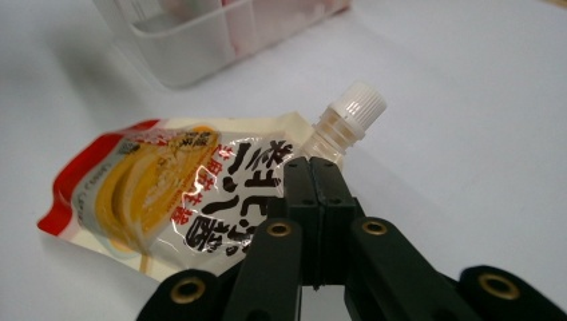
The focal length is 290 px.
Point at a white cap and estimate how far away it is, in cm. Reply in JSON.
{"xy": [359, 106], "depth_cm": 9.9}
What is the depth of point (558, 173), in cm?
17.5
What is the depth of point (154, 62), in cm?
20.0
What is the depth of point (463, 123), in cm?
20.1
